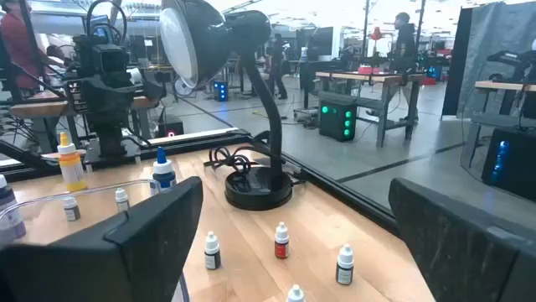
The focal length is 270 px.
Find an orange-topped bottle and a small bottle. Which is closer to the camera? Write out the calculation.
Orange-topped bottle: at (69, 156), depth ~ 52.3 cm
Small bottle: at (345, 261), depth ~ 30.7 cm
Depths: 30.7 < 52.3
Closer to the camera: small bottle
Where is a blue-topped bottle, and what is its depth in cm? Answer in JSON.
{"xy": [164, 176], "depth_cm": 42.2}
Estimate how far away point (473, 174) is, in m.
2.548
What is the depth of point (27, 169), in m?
0.621
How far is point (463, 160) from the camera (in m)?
2.777
